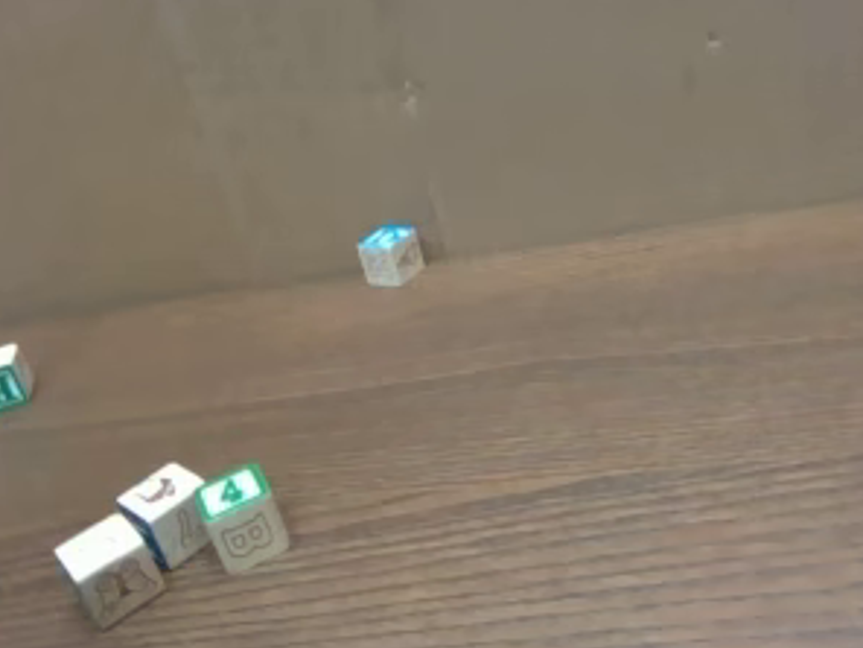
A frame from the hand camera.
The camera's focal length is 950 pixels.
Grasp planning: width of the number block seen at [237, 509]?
about 1.2 inches
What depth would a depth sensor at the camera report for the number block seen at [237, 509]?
about 15.5 inches
